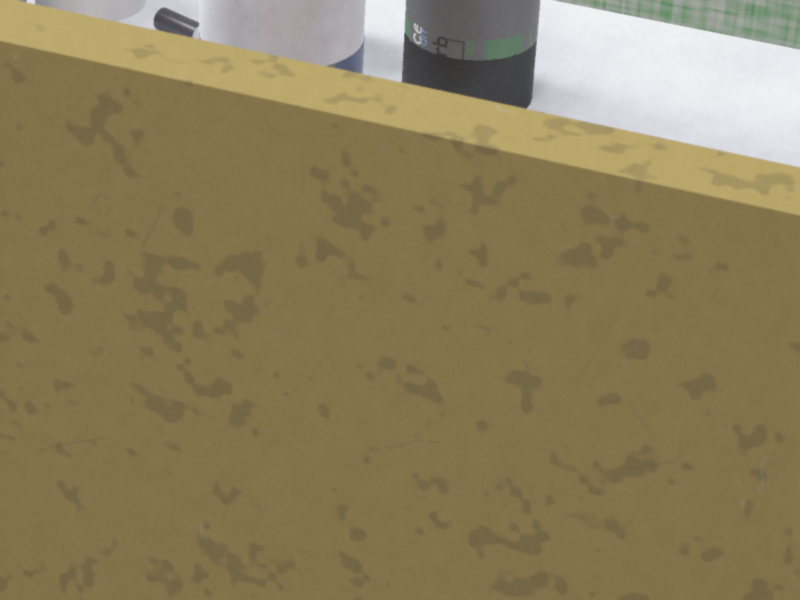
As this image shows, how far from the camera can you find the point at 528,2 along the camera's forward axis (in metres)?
1.37

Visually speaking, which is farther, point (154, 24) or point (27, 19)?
point (154, 24)

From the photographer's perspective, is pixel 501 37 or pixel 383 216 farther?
pixel 501 37

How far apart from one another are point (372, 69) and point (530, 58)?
0.339ft

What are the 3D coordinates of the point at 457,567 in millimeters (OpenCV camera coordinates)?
(13, 62, 573)

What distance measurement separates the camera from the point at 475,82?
1377 mm

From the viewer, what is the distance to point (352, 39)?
3.662 feet

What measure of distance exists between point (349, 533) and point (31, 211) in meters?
0.11

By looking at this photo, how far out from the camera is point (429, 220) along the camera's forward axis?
0.53 m

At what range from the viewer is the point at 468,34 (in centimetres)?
136.1

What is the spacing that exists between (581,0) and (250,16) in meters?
0.60

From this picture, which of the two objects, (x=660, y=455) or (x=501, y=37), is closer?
(x=660, y=455)

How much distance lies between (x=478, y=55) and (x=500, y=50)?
0.01m

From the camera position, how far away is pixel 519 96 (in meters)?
1.40

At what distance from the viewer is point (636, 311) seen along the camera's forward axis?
0.52 m

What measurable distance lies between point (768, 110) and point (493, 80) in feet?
0.55

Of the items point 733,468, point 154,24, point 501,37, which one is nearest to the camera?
point 733,468

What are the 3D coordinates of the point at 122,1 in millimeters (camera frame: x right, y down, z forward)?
(-167, -179, 1477)

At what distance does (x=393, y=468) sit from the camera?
1.855ft

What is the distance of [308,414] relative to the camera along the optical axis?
0.57 metres

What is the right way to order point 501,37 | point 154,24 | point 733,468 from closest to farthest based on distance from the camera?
point 733,468 → point 501,37 → point 154,24

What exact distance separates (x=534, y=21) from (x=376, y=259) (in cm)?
85.9

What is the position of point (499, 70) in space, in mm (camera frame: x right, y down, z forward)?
(56, -128, 1376)
